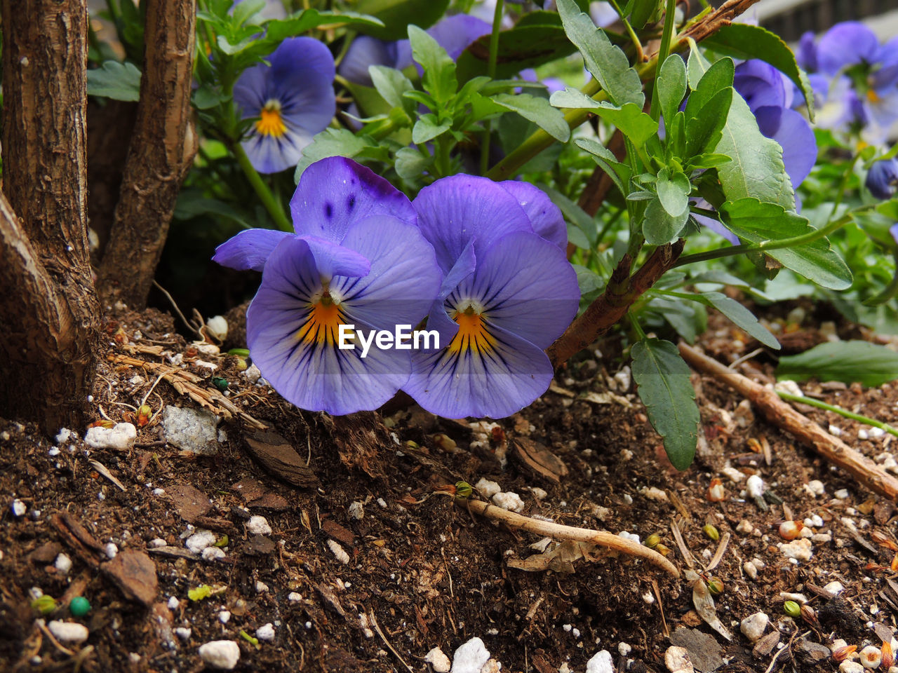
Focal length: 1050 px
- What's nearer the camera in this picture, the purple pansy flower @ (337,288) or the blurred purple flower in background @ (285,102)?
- Closer: the purple pansy flower
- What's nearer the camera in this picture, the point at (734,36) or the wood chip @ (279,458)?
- Closer: the wood chip @ (279,458)
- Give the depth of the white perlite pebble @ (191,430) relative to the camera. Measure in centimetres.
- Roughly 20.0 cm.
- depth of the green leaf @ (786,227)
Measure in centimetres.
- It's 18.5 cm away.
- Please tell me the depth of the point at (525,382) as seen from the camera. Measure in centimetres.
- Close to 19.7 cm.
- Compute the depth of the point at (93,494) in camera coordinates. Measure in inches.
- Depth: 7.2 in.
